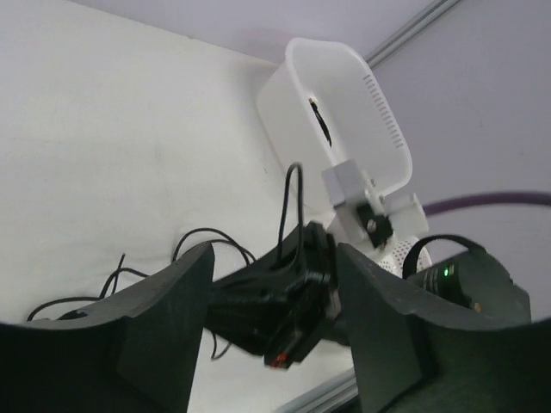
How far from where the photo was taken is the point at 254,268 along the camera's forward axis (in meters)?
0.259

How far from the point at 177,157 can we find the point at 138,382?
21.08 inches

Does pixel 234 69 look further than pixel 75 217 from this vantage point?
Yes

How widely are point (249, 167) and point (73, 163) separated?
300mm

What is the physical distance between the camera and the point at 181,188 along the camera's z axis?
555 mm

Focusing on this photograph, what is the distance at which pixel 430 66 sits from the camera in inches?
30.83

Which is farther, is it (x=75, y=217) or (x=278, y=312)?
(x=75, y=217)

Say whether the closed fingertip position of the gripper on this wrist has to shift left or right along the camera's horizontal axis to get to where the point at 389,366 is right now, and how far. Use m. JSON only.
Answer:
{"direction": "right", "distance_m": 0.027}

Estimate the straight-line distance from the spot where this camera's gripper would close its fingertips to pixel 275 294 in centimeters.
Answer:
8.8

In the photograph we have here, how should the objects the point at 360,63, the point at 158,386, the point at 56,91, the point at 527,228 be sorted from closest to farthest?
the point at 158,386, the point at 56,91, the point at 527,228, the point at 360,63

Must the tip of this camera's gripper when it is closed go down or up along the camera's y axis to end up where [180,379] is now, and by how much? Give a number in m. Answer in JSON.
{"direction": "down", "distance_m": 0.031}

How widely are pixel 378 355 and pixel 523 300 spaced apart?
19.4 cm

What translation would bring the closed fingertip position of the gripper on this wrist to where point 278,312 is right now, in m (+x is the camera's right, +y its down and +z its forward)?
(0.002, 0.052, 0.081)

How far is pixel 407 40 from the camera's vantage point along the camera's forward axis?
31.91 inches

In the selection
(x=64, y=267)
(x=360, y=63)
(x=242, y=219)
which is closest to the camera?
(x=64, y=267)

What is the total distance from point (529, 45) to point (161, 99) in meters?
0.697

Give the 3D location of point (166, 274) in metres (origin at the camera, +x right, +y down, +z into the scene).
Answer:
(-0.034, 0.020, 0.104)

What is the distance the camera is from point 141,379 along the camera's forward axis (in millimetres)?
70

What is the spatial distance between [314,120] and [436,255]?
0.453m

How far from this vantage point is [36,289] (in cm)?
39.7

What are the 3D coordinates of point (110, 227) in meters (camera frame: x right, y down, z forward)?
(-0.234, 0.022, 0.470)

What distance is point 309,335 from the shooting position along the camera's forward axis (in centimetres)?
22.9

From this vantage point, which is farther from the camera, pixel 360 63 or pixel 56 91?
pixel 360 63

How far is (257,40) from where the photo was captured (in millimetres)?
733

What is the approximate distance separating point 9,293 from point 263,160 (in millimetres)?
458

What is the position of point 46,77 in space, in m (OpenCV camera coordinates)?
(-0.334, -0.194, 0.481)

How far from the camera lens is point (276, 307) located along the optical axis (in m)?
0.229
